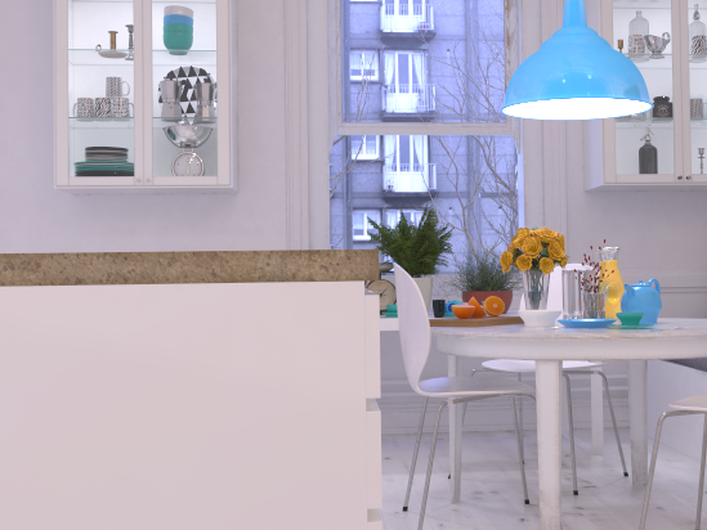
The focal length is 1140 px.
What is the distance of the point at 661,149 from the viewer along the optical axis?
555 cm

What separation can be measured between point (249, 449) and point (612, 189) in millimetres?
4534

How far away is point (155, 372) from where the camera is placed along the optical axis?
162cm

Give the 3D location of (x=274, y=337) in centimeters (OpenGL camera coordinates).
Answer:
(-11, -10, -162)

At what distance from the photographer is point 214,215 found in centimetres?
588

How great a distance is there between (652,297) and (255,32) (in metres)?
2.91

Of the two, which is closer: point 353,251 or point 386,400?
point 353,251

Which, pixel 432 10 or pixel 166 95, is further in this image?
pixel 432 10

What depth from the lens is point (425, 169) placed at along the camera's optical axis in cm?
926

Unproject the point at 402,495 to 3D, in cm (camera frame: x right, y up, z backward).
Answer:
(18, -84, -419)

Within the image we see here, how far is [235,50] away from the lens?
5739mm

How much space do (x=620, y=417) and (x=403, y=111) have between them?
1.98m

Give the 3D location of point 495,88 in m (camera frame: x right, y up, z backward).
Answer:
(0.76, 0.95, -6.07)

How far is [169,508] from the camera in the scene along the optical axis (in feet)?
5.29

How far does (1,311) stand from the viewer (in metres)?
1.61

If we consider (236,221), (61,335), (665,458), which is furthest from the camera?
(236,221)

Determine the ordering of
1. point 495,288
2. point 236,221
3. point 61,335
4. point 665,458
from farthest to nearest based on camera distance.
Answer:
point 236,221 > point 495,288 > point 665,458 > point 61,335

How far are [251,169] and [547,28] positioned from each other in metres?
1.72

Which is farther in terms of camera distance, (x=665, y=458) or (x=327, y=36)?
(x=327, y=36)

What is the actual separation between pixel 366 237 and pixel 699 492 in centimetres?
599

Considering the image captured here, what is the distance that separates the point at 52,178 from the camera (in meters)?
5.86

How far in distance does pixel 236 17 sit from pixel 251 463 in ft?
14.9

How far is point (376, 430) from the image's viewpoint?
5.32 feet
